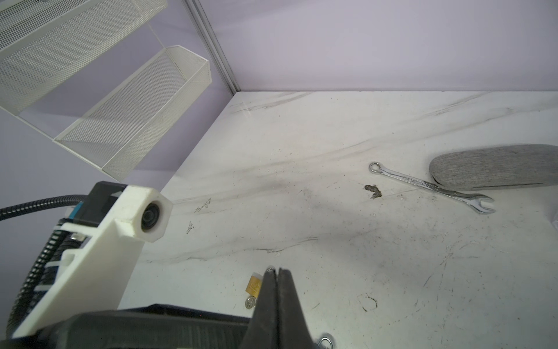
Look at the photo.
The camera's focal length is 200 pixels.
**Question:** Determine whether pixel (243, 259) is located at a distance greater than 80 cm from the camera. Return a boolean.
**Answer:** false

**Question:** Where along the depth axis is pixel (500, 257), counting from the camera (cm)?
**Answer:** 25.4 cm

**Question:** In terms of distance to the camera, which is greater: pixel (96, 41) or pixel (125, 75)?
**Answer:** pixel (125, 75)

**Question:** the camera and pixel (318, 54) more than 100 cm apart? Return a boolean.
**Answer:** false

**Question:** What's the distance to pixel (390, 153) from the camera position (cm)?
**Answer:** 38.9 cm

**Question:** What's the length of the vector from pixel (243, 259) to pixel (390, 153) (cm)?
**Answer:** 34.2 cm

